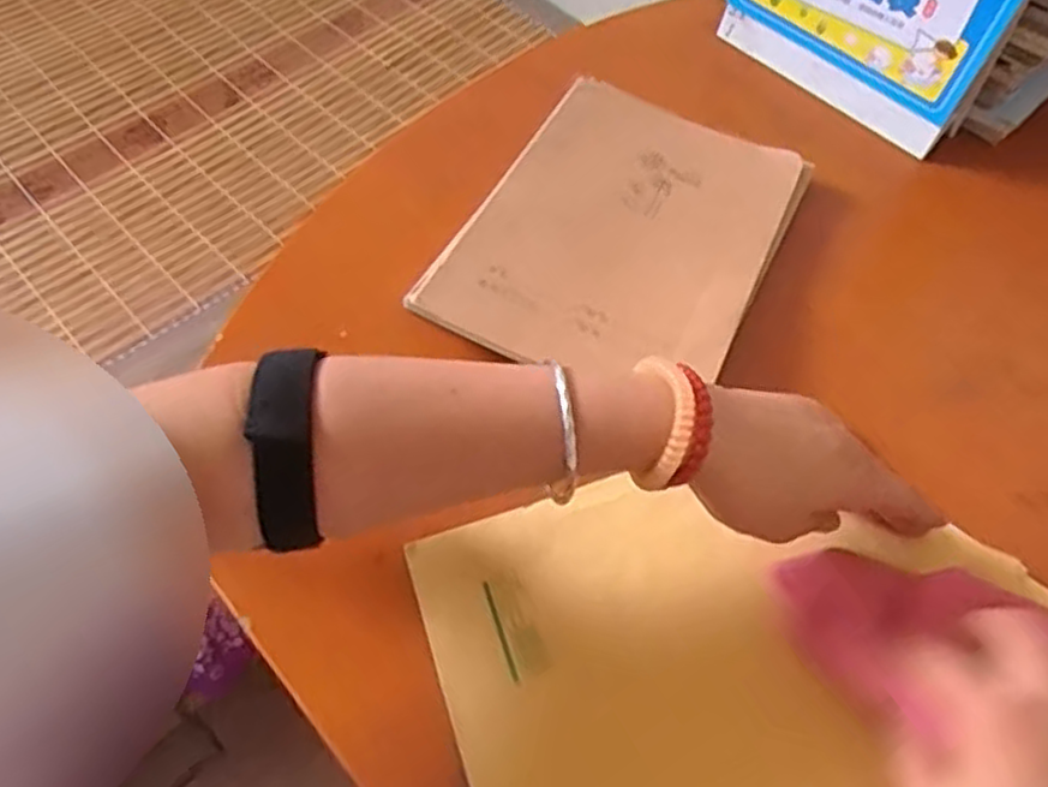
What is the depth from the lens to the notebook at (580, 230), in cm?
55.1
